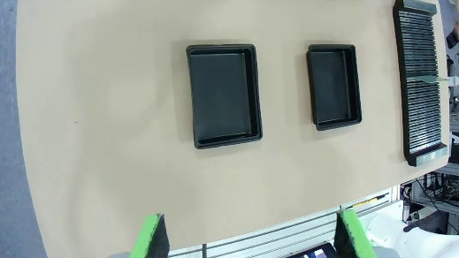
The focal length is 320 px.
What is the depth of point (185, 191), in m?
0.601
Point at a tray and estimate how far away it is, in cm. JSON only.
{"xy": [226, 112], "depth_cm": 62.6}
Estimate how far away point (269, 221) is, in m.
0.683
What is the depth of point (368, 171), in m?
0.800
